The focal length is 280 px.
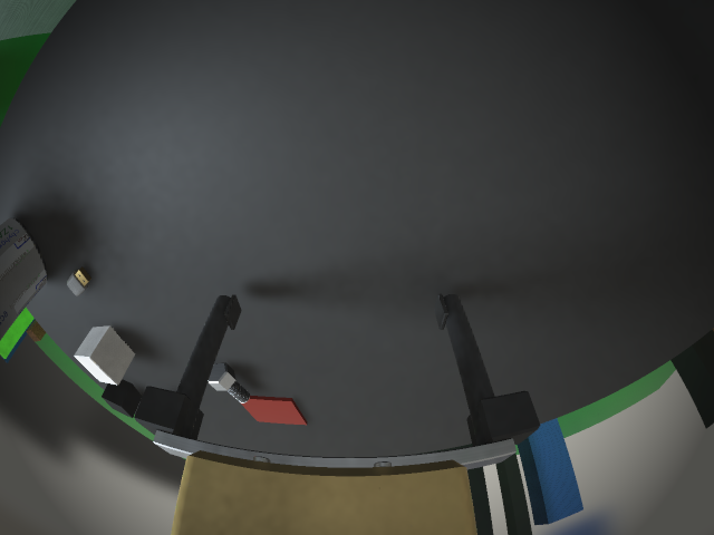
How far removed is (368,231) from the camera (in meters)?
0.12

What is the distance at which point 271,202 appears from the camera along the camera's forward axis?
11.4 centimetres

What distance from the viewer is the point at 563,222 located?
4.54 inches

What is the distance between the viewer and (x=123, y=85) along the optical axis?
76 millimetres

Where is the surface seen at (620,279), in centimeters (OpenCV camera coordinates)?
(18.6, 0.8, 13.7)

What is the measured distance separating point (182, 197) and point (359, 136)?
8.5cm

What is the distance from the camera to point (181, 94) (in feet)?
0.27

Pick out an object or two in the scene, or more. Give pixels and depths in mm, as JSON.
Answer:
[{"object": "plug", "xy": [78, 281], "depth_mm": 136}, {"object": "bolt", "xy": [227, 381], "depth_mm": 180}, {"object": "tile", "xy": [275, 410], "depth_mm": 228}, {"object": "block", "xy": [105, 354], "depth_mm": 162}]

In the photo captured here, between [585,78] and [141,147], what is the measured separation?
20.0cm

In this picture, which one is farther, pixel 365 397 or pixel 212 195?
pixel 365 397

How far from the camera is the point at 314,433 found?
0.27 metres

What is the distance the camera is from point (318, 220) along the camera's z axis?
11.9 centimetres

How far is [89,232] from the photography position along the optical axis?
0.12m

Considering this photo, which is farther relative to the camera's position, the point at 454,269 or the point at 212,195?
the point at 454,269

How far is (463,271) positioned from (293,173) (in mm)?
92

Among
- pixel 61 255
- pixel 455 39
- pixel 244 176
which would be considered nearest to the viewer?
pixel 455 39

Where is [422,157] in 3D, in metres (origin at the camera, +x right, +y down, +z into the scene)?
(0.025, -0.043, 0.102)

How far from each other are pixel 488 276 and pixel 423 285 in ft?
0.12
